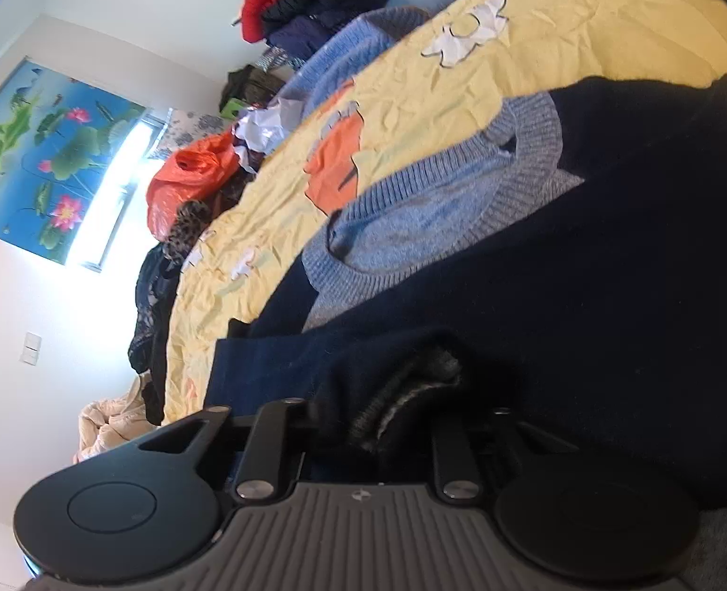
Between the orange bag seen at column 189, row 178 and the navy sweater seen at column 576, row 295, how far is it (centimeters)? 85.2 centimeters
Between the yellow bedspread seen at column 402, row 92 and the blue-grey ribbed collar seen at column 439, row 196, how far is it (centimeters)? 15.1 centimeters
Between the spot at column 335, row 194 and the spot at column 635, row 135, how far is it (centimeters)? 25.1 centimeters
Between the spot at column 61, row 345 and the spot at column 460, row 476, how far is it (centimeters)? 224.2 centimeters
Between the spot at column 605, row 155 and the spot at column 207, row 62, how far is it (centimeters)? 290.2 centimeters
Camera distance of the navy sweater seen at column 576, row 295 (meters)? 0.117 meters
